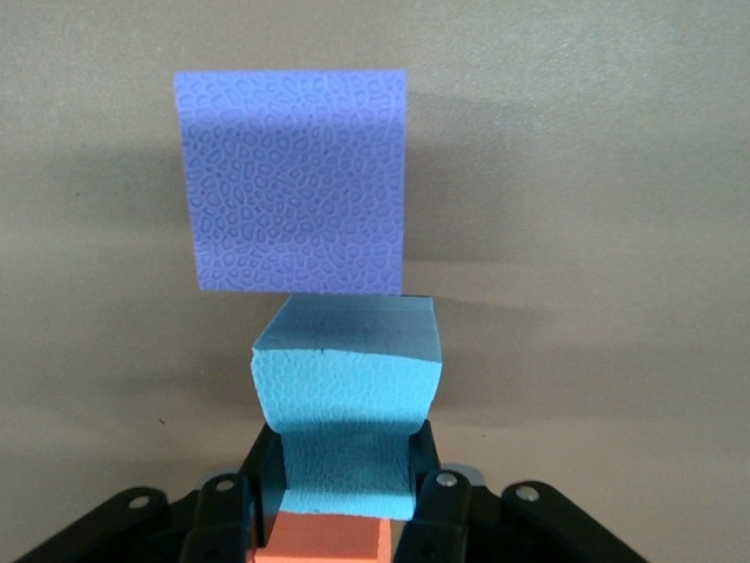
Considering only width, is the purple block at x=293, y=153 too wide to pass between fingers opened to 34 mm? Yes.
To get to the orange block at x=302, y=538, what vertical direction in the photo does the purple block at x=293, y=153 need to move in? down
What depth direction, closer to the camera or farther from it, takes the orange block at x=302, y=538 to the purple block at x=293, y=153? closer
